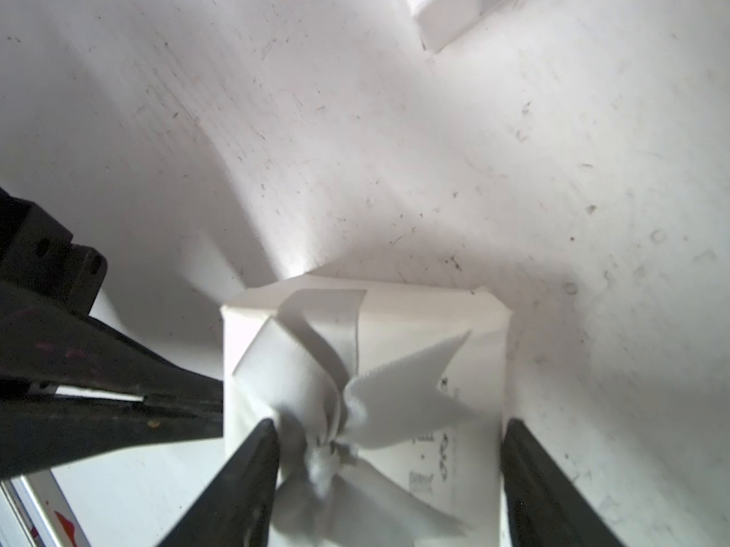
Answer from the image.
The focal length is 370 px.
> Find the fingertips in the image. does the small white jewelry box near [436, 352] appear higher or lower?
higher
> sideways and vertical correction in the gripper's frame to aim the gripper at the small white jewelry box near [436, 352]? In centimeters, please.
1.1 centimeters right, then 2.1 centimeters up
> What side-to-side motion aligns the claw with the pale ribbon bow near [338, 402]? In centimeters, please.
1.3 centimeters left
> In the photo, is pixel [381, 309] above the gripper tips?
yes
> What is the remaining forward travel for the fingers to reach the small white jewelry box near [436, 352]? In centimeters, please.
0.7 centimeters
